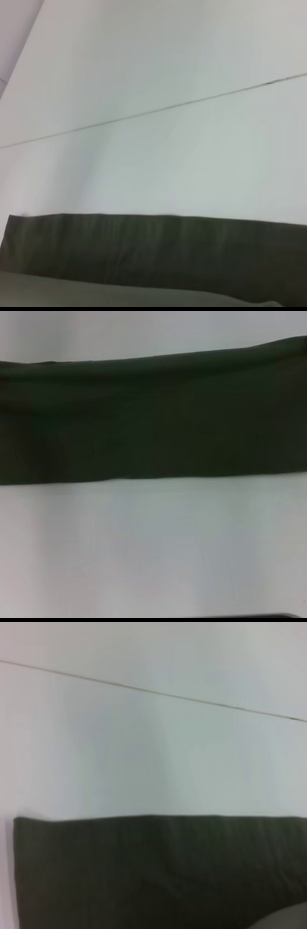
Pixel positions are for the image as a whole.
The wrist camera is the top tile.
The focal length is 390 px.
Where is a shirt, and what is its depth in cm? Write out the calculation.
Pixel: (182, 251)
Edges: (181, 289), (185, 217)
Size in the image = sqrt((185 - 181)^2 + (289 - 217)^2) = 72 px
True size ≈ 7.3 cm
Depth = focal length * true size / size in the image = 390 * 7.3 / 72 = 39.5 cm
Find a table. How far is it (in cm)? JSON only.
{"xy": [182, 148], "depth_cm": 46.6}
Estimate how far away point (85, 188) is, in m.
0.55
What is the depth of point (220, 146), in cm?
42.9
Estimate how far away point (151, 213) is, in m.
0.45
